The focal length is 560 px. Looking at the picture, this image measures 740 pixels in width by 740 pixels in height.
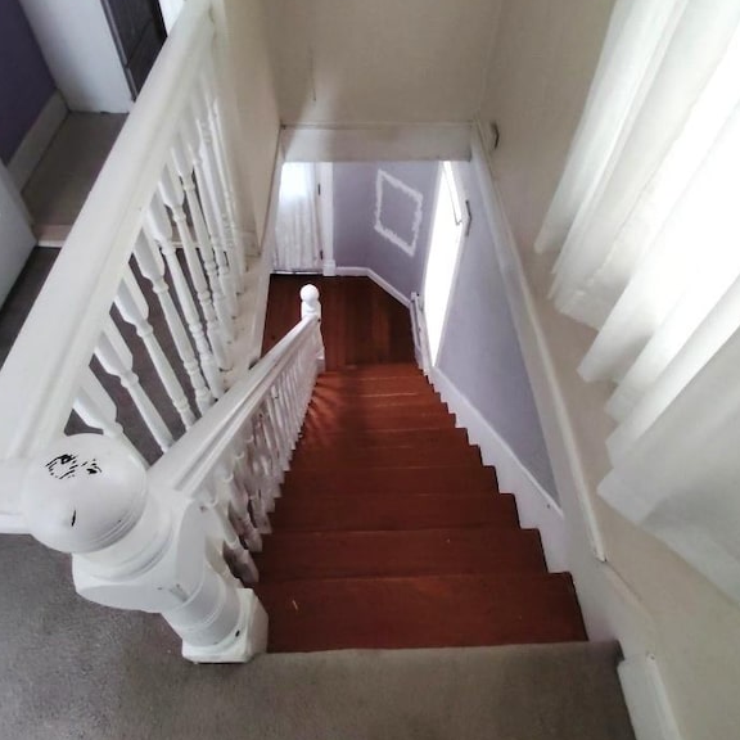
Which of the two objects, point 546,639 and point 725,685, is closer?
point 725,685

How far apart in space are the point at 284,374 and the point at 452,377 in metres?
1.46

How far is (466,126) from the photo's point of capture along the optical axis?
252 cm

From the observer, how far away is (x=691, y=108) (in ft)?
2.79

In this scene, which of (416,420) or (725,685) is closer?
(725,685)

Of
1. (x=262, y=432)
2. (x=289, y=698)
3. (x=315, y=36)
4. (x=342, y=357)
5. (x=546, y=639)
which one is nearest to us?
(x=289, y=698)

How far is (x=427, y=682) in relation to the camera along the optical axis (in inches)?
45.2

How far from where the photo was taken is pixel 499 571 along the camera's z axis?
1711 millimetres

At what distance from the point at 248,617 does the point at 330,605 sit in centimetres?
29

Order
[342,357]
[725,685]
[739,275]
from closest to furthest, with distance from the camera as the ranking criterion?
[739,275] → [725,685] → [342,357]

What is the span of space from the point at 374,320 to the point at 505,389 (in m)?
2.72

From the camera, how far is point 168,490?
0.82 metres

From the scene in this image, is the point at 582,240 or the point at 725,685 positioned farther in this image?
the point at 582,240

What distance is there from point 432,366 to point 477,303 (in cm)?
140

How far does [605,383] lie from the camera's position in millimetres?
1265

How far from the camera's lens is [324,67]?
228 centimetres

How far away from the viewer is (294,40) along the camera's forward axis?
217cm

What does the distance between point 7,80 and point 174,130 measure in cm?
197

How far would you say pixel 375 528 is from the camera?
1889 mm

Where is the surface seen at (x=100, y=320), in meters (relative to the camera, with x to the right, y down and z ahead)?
(-0.38, -0.07, 0.81)

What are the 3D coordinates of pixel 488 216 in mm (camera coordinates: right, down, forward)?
(464, -598, 2200)

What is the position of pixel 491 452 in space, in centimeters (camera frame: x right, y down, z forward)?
(54, 37, 249)

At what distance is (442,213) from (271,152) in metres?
1.43
